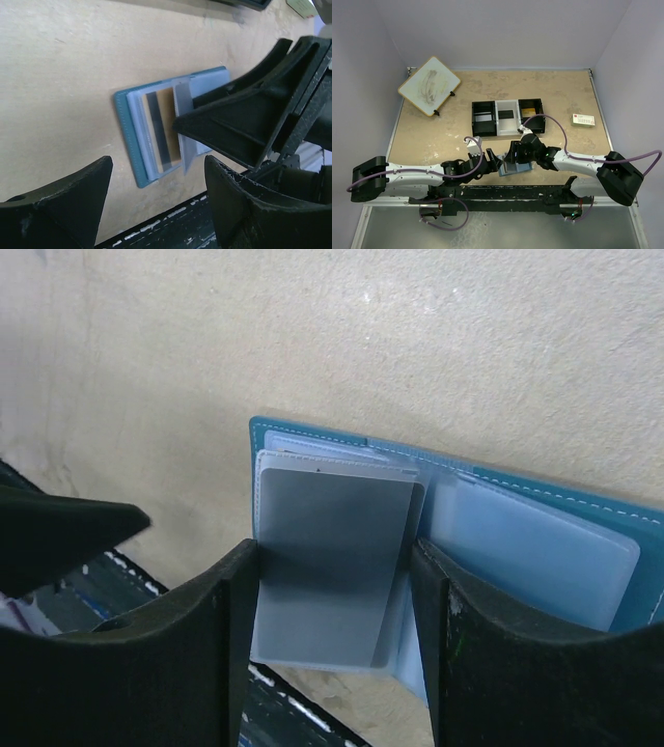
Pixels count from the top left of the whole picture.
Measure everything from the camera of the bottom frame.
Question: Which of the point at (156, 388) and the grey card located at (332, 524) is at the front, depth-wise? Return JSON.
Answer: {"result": "grey card located at (332, 524)"}

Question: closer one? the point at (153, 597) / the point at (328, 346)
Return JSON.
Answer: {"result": "point at (328, 346)"}

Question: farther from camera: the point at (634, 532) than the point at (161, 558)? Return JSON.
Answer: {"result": false}

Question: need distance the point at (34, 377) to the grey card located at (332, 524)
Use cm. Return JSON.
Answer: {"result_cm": 27.9}

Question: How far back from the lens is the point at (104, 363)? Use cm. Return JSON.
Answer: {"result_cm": 23.8}

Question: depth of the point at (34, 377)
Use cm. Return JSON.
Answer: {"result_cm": 28.8}

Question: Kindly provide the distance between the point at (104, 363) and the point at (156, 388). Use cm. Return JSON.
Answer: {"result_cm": 4.9}

